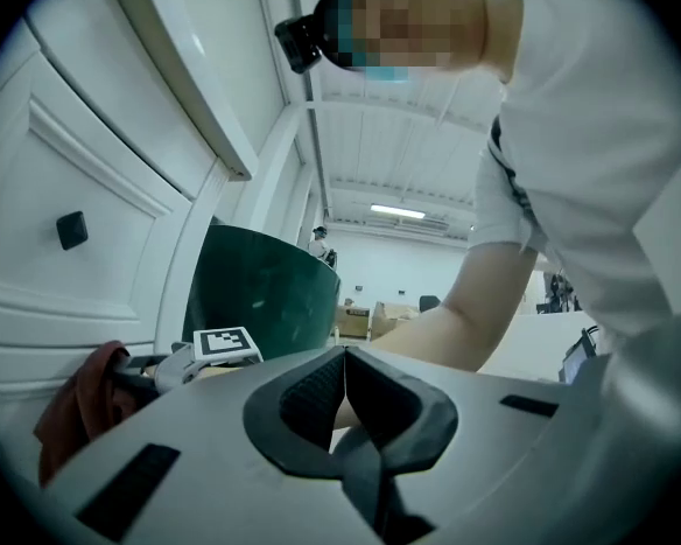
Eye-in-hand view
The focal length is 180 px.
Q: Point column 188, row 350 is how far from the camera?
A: around 145 millimeters
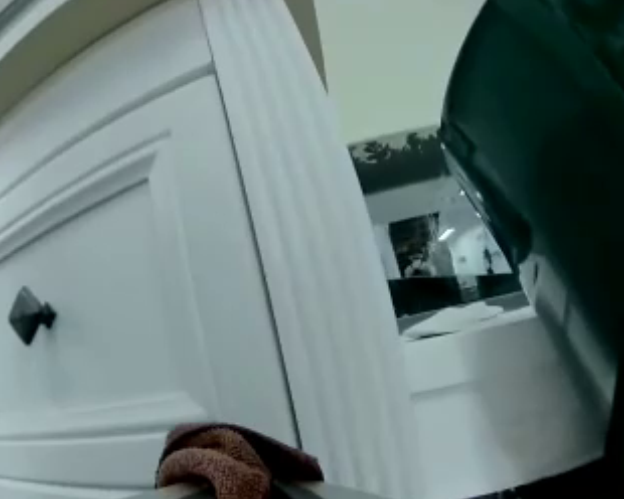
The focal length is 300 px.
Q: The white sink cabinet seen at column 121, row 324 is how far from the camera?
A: around 143 millimeters
